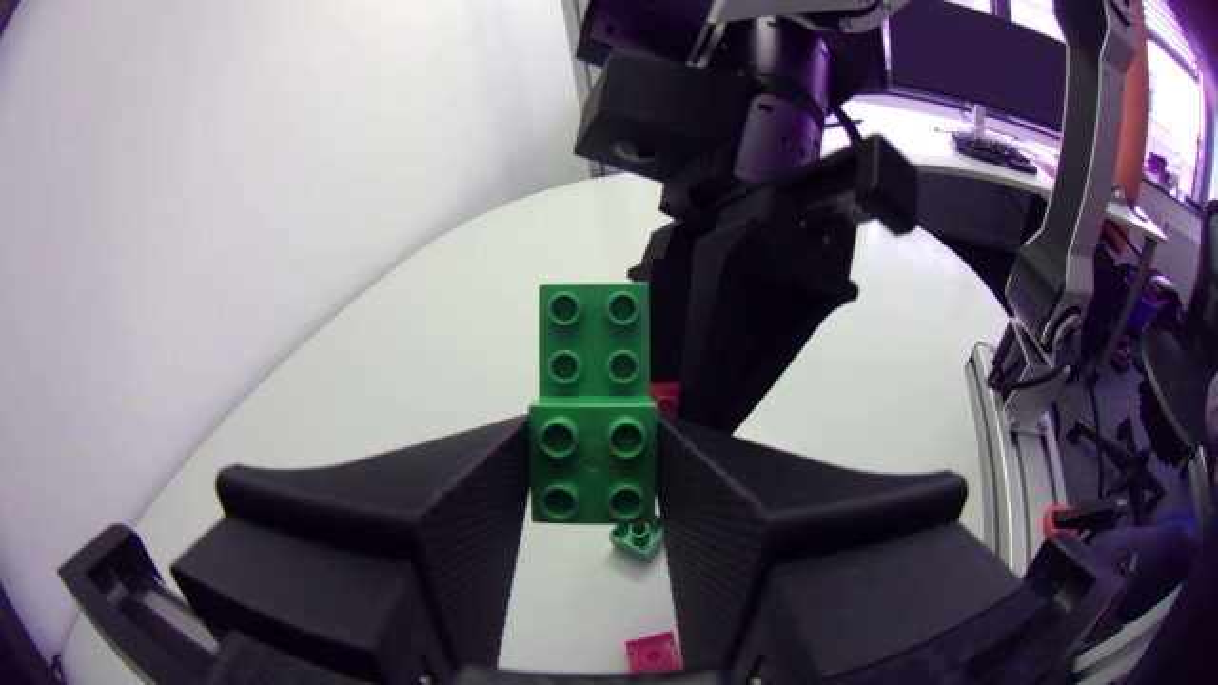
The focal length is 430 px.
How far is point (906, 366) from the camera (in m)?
0.359
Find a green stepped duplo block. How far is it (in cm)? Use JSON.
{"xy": [636, 535], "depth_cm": 27.0}
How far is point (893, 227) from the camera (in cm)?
8.8
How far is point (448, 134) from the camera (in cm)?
80.4
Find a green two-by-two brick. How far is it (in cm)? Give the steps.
Location: (594, 408)
Opposite edges: (592, 286), (592, 522)
Size in the image = 522 - 286 = 236 px
Physical size ≈ 6.4 cm
Distance = focal length * physical size / size in the image = 430 * 6.4 / 236 = 11.7 cm
